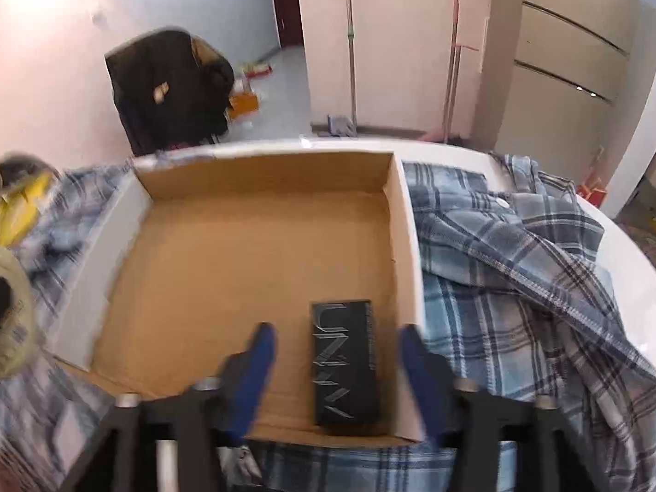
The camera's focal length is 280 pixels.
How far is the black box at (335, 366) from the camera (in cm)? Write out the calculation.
Real span ≈ 3.2 cm
Endpoints: (312, 368), (376, 365)
Span in the image = √((376 − 312)² + (368 − 365)²) = 64 px
Depth = focal length × real span / span in the image = 280 × 3.2 / 64 = 14.0 cm
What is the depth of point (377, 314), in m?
0.169
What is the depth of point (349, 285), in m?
0.181
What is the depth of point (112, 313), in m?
0.176
